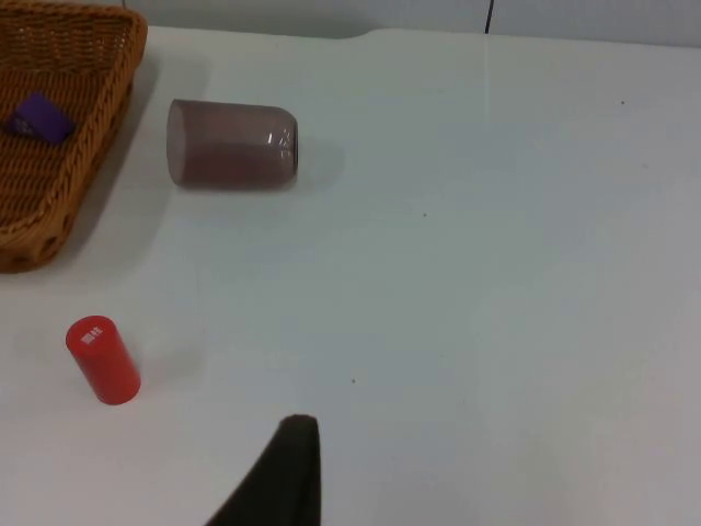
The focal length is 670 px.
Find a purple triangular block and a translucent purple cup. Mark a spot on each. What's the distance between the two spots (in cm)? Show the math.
Purple triangular block: pixel (37, 114), depth ≈ 56.9 cm
Translucent purple cup: pixel (230, 143), depth ≈ 51.5 cm
Difference across the image ≈ 17.5 cm
Depth difference = 56.9 - 51.5 = 5.4 cm
Total distance = √(difference across the image² + depth difference²) = √(17.5² + 5.4²) = 18.3 cm
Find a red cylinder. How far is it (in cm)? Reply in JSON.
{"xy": [101, 358], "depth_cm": 38.6}
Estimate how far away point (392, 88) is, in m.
0.667
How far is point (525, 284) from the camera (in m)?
0.499
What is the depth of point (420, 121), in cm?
63.2
